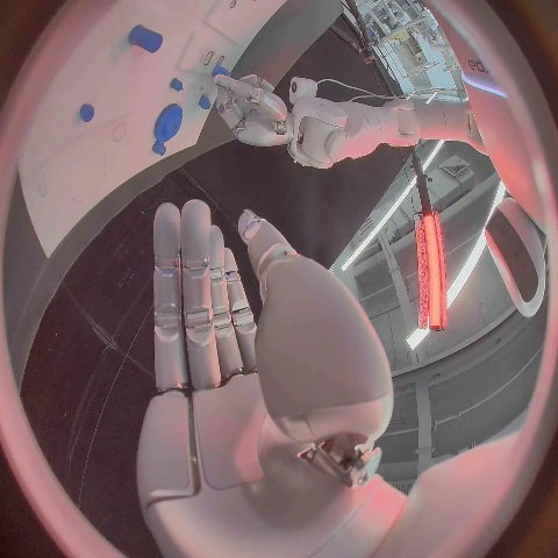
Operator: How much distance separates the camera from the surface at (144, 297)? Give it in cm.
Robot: Roughly 57.1 centimeters from the viewpoint.
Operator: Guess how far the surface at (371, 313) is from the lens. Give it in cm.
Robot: Maybe 240.4 centimeters.
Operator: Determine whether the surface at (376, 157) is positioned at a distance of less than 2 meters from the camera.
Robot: Yes.
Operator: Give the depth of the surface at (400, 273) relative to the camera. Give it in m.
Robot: Roughly 1.822 meters.
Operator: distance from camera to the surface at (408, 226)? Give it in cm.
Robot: About 212.9 centimeters from the camera.
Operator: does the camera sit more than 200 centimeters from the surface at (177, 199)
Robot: No.
